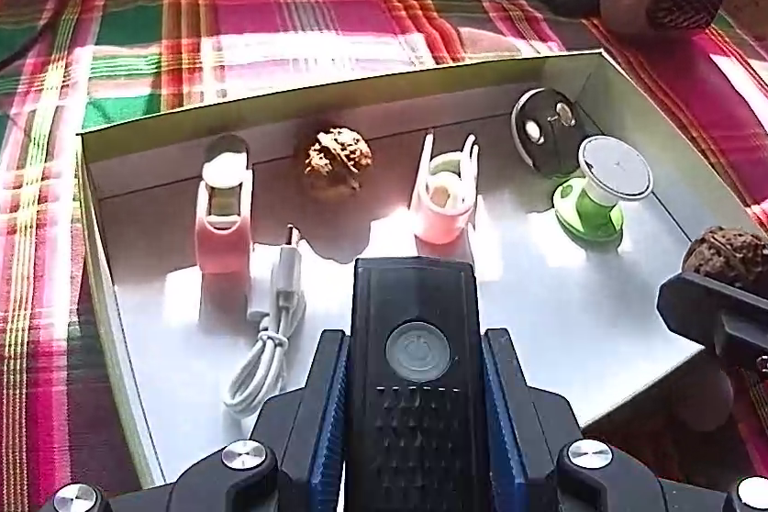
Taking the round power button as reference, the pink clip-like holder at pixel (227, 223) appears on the left side in the photo.
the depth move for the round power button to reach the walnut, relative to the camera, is farther
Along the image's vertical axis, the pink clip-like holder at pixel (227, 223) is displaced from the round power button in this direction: up.
